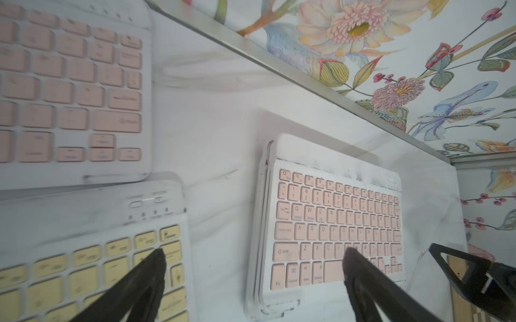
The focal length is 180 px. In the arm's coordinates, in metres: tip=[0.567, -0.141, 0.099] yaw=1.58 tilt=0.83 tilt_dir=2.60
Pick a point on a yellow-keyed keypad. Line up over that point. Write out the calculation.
Yellow-keyed keypad: pixel (117, 247)
Where the gripper would land: (210, 233)
Offset right in the picture ≈ -0.068 m
Offset up in the picture ≈ -0.002 m
Picture right, in the arm's axes = (cos(yaw), sin(yaw)) = (cos(1.58), sin(1.58)) = (-0.009, 1.000)
Picture up, in the arm's axes = (-sin(yaw), cos(yaw)) = (-1.000, -0.009)
Move = offset right × picture right + offset up × picture up = -0.068 × (-0.009, 1.000) + (-0.002) × (-1.000, -0.009) = (0.003, -0.068) m
Goal = tip + move = (0.567, -0.141) + (0.003, -0.068) = (0.570, -0.209) m
Distance to move = √(0.003² + (-0.068)²) = 0.068 m
Lined up before moving (within 0.02 m)? 0.068 ≥ 0.02, so no
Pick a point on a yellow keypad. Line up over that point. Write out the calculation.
Yellow keypad: pixel (85, 277)
Where the gripper would land: (210, 233)
Offset right in the picture ≈ -0.083 m
Offset up in the picture ≈ -0.018 m
Picture right, in the arm's axes = (cos(yaw), sin(yaw)) = (cos(1.58), sin(1.58)) = (-0.009, 1.000)
Picture up, in the arm's axes = (-sin(yaw), cos(yaw)) = (-1.000, -0.009)
Move = offset right × picture right + offset up × picture up = -0.083 × (-0.009, 1.000) + (-0.018) × (-1.000, -0.009) = (0.019, -0.083) m
Goal = tip + move = (0.567, -0.141) + (0.019, -0.083) = (0.586, -0.224) m
Distance to move = √(0.019² + (-0.083)²) = 0.085 m
Lined up before moving (within 0.02 m)? 0.085 ≥ 0.02, so no
